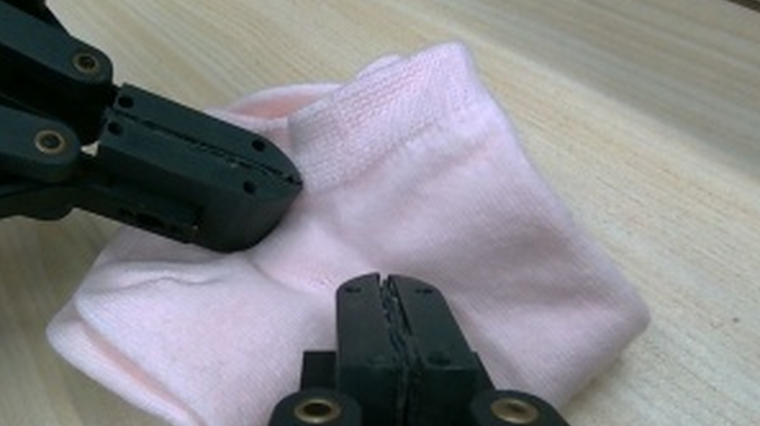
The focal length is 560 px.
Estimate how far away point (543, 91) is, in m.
0.142
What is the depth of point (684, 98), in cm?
13.1
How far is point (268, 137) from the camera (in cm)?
11.1
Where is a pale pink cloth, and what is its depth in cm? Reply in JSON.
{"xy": [186, 324], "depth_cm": 9.3}
